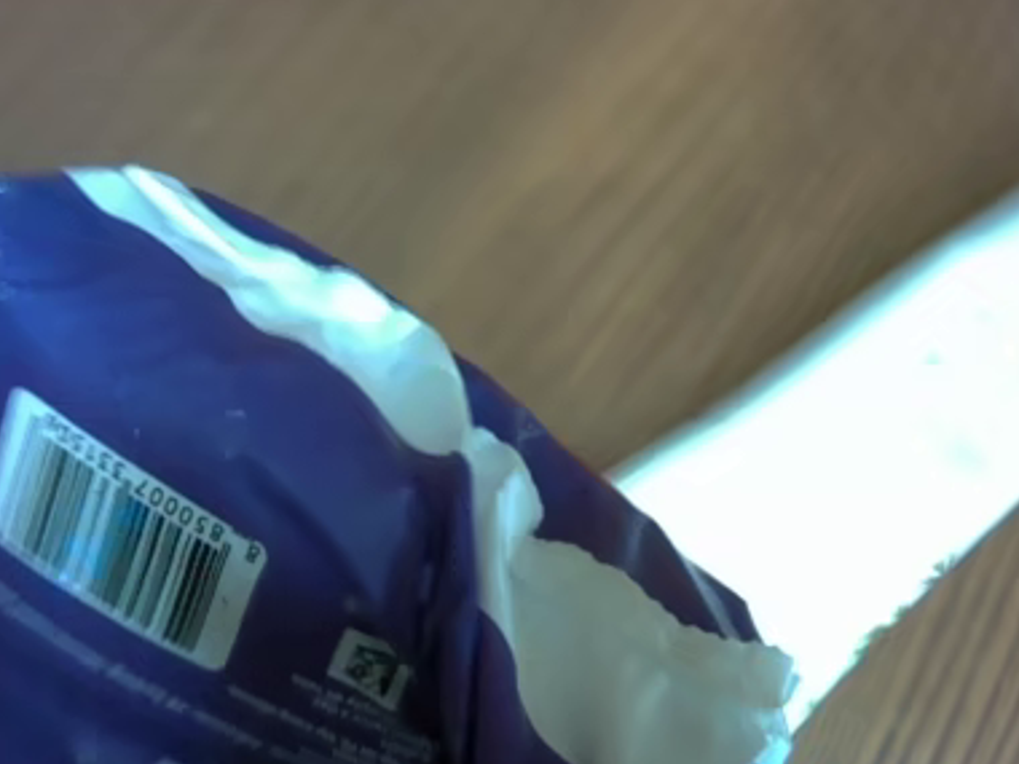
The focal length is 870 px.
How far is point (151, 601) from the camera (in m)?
0.155
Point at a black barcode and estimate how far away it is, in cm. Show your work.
Location: (113, 550)
Edges: (10, 474), (211, 608)
Size in pixels = sqrt((211 - 10)**2 + (608 - 474)**2) = 242 px
Physical size ~ 4.5 cm
Distance from the camera = focal length * physical size / size in pixels = 870 * 4.5 / 242 = 16.2 cm
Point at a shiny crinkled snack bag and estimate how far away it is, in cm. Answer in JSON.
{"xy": [285, 593], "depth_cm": 15.1}
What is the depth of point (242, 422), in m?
0.155
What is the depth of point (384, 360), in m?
0.158
